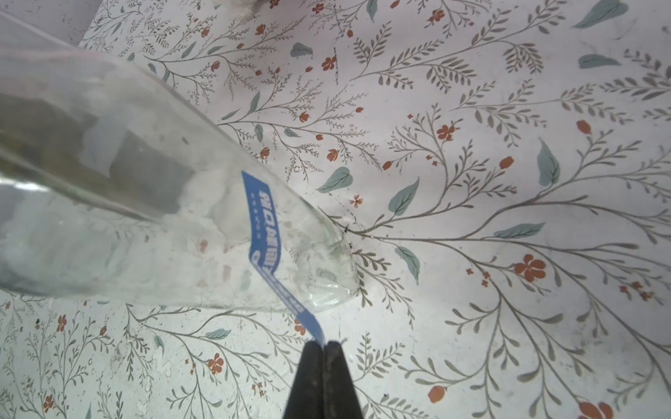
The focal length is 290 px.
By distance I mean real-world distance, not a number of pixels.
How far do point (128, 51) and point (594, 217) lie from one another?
64.9 centimetres

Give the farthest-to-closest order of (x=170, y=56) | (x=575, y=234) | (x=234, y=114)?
(x=170, y=56), (x=234, y=114), (x=575, y=234)

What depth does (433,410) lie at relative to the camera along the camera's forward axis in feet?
0.63

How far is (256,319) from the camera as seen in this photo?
253 millimetres

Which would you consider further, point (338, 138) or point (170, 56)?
point (170, 56)

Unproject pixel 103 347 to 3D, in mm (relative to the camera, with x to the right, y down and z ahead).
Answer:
(-252, 139, 311)

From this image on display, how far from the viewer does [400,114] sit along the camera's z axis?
255 millimetres

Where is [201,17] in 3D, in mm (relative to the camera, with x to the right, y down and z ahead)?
(-204, -272, 419)

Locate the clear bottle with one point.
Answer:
[91,193]

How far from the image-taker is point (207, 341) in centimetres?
26.6

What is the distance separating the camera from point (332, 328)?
22.8cm

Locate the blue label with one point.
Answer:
(263,227)

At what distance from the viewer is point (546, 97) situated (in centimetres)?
21.5

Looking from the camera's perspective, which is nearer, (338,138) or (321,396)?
(321,396)

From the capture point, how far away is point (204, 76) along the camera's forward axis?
1.232 feet

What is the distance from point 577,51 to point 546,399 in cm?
22.0

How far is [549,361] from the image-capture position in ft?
0.58

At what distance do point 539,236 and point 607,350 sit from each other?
0.06 meters

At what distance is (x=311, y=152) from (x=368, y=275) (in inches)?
4.77
